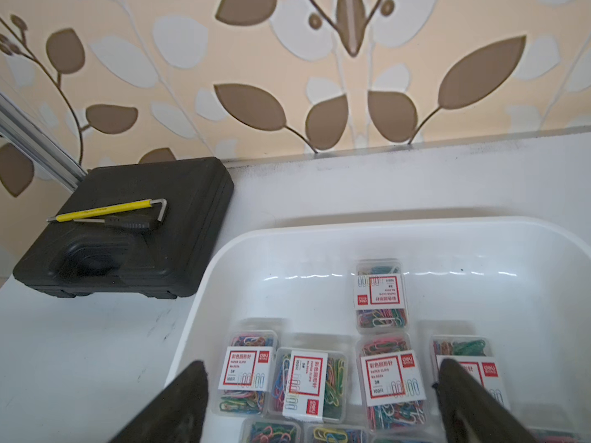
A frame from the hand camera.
closer to camera: point (304, 383) or point (162, 246)? point (304, 383)
If I drew a straight line from point (224, 223) to point (44, 388), how long would it be? roughly 27.4 cm
the camera and point (44, 388) less than 57 cm apart? Yes or no? Yes
Out of point (162, 153) and point (445, 181), which one is the farther away? Point (162, 153) is the farther one.
What's the range from the camera to point (224, 223)? Depth: 44.4 cm.
does the camera sit more than 17 cm from point (336, 81)
Yes or no? Yes
